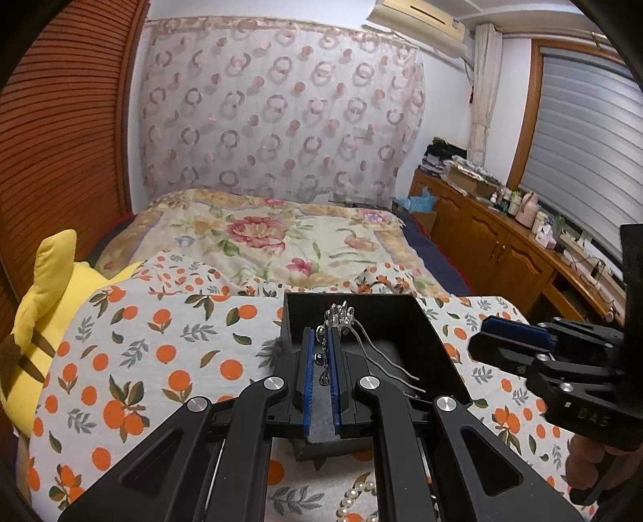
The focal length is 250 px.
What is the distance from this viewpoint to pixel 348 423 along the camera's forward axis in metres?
0.067

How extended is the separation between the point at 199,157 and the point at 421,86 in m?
1.917

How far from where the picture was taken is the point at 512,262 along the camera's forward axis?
1.108 metres

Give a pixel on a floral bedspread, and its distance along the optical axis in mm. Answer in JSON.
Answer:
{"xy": [281, 237], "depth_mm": 988}

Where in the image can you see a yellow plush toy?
(44, 313)

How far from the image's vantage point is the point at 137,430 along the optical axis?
123 mm

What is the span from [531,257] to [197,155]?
234.5 centimetres

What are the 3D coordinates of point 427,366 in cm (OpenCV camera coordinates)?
(9.6, 8.4, 19.8)

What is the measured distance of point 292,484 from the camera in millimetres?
126

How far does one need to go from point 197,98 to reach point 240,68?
0.386m

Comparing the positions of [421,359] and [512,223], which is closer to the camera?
[421,359]

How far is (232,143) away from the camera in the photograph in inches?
63.40

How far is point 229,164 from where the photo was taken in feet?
5.587

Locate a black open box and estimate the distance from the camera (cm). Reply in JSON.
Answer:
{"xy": [406, 333], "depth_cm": 23.4}

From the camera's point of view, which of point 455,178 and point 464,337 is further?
point 455,178

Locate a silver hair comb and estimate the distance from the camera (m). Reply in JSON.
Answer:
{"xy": [342, 317], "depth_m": 0.149}

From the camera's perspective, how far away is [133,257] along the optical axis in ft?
2.038

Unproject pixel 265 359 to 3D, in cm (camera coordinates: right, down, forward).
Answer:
(-5.1, 7.9, 21.3)

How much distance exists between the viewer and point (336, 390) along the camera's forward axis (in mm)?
80

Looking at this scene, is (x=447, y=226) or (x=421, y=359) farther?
(x=447, y=226)

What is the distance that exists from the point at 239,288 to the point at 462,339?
51.1 cm
